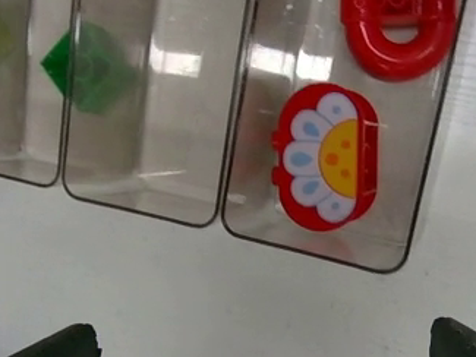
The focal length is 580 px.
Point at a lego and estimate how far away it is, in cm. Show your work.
Pixel: (412, 2)
Opposite edges: (346, 28), (456, 28)
Span in the image = 456 - 346 = 110 px
Real span ≈ 4.6 cm
Depth = focal length × real span / span in the image = 580 × 4.6 / 110 = 24.3 cm
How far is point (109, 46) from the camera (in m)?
0.277
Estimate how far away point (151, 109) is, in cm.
30.6
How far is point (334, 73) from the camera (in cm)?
27.1
